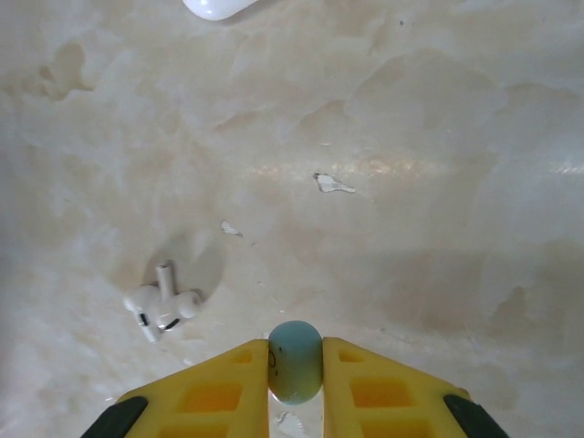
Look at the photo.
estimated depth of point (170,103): 165 mm
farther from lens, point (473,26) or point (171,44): Point (171,44)
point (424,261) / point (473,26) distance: 77 mm
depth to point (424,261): 128 mm
